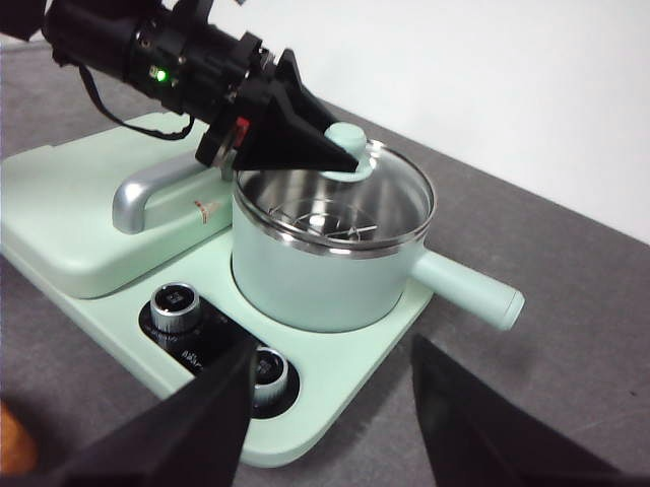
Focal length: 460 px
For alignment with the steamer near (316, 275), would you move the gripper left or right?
Left
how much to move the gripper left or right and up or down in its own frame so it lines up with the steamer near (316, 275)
0.5in to the left and 2.5in down
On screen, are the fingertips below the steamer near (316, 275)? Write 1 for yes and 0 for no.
1
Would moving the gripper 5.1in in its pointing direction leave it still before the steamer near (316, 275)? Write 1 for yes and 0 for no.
1
